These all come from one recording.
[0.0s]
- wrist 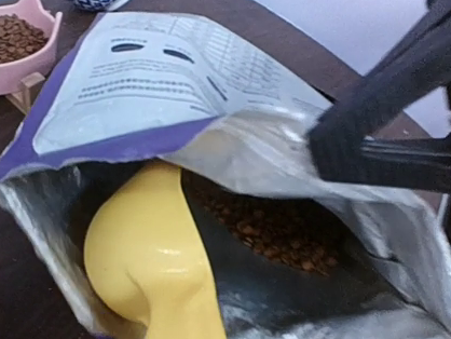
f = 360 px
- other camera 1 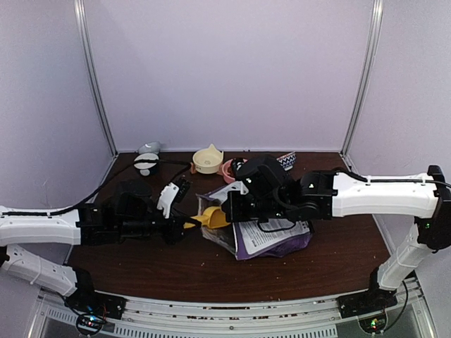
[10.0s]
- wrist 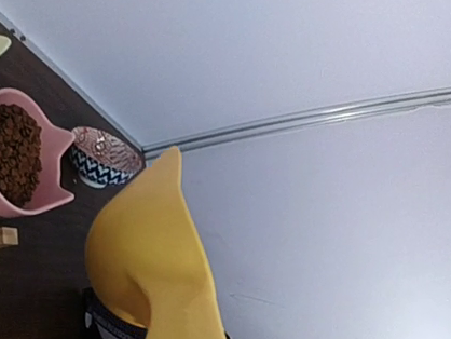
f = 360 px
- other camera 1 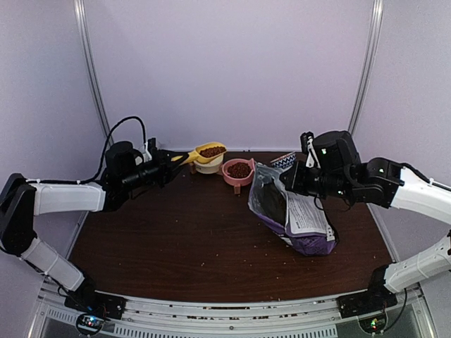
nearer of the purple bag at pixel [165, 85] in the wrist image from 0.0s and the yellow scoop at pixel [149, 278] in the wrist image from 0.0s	yellow scoop
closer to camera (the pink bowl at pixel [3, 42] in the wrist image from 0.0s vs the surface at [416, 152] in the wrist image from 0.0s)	surface at [416, 152] in the wrist image from 0.0s
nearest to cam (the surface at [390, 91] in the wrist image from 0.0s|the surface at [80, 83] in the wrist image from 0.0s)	surface at [390, 91] in the wrist image from 0.0s
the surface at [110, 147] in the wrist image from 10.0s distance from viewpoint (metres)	0.557
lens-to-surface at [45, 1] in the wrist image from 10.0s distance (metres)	0.414
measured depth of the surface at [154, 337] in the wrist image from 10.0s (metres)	0.089
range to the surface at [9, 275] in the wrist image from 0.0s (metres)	0.234
